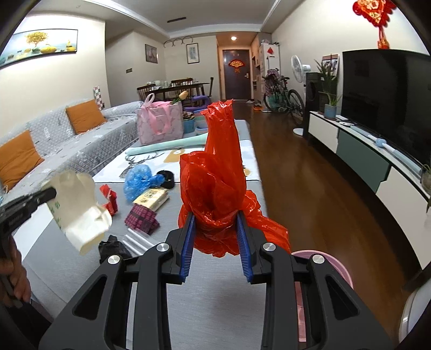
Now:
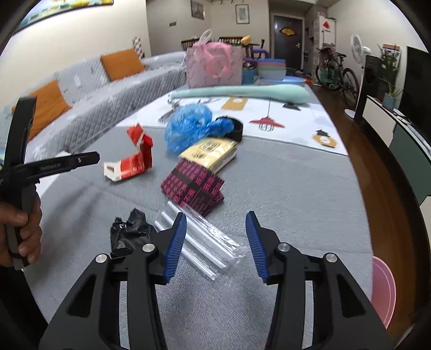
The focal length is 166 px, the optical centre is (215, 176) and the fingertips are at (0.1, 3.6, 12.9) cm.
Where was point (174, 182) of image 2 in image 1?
[131, 218]
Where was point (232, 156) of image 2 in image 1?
[165, 198]
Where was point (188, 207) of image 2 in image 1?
[139, 230]
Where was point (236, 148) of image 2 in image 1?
[167, 193]
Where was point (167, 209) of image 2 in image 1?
[128, 233]
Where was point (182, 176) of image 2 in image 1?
[135, 214]
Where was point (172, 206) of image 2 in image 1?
[131, 231]
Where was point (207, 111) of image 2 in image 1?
[148, 170]
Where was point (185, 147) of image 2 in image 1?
[136, 196]
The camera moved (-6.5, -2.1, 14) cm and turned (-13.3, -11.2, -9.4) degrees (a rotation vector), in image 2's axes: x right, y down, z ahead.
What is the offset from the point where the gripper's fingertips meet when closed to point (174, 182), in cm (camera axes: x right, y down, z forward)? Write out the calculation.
Same point in image 1: (131, 218)
Lens distortion: too large to triangulate
Depth by eye: about 20.1 cm
Right of the camera = (x - centre x) * depth / focal length = (174 - 215) * 20.1 / 166 = -5.0 cm
Down from the camera = (y - centre y) * depth / focal length = (182 - 176) * 20.1 / 166 = 0.7 cm
Offset = (right, down, depth) - fingertips = (-5.0, 0.7, 20.1) - (0.1, 3.6, 12.9) = (-5.1, -2.9, 7.2) cm
If I closed now, would that point be between the fingertips? no
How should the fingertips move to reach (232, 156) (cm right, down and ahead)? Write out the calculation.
Same point in image 1: (165, 198)
Lens distortion: too large to triangulate
Depth by eye: about 25.1 cm
Right of the camera = (x - centre x) * depth / focal length = (232 - 215) * 25.1 / 166 = 2.6 cm
Down from the camera = (y - centre y) * depth / focal length = (156 - 176) * 25.1 / 166 = -3.0 cm
Offset = (right, down, depth) - fingertips = (2.6, -3.0, 25.1) - (0.1, 3.6, 12.9) = (2.5, -6.6, 12.2) cm
If I closed now, would that point be between the fingertips? no
